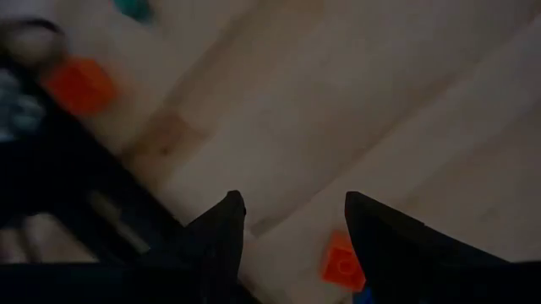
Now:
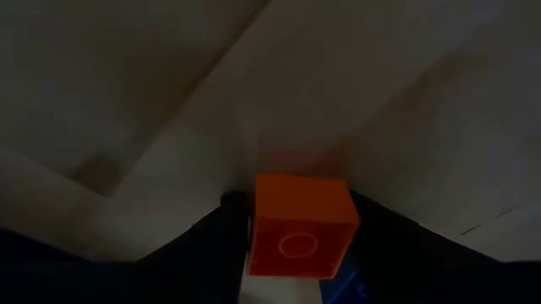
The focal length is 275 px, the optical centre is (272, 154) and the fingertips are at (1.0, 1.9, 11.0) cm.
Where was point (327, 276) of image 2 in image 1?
[357, 289]
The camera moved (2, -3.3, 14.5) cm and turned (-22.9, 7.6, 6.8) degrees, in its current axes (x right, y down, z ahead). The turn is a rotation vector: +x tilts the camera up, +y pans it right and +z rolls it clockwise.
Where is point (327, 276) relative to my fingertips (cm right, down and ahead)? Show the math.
In image 1: (357, 289)
Lens distortion: small
With the camera's turn undone = (357, 289) rotated by (22.9, -7.6, -6.8) degrees = (319, 160)
Disparity in y = 160 - 276 = -116 px
Pixels from centre = 160 - 154 = 6 px
Depth = (focal length * move down - pixels from centre * move ahead) / disparity = (275 * (-3.3) - 6 * 14.5) / (-116) = (-907.5 - 87) / (-116) = -994.5 / (-116) = 8.6 cm
Right of the camera = (x - centre x) * depth / focal length = (327 - 272) * 8.6 / 275 = 1.7 cm
Down from the camera = (y - centre y) * depth / focal length = (276 - 154) * 8.6 / 275 = 3.8 cm
Offset = (right, down, depth) - fingertips = (1.7, 3.8, 8.6) - (1.0, 1.9, 11.0) = (0.7, 1.9, -2.4) cm
Between the fingers? maybe
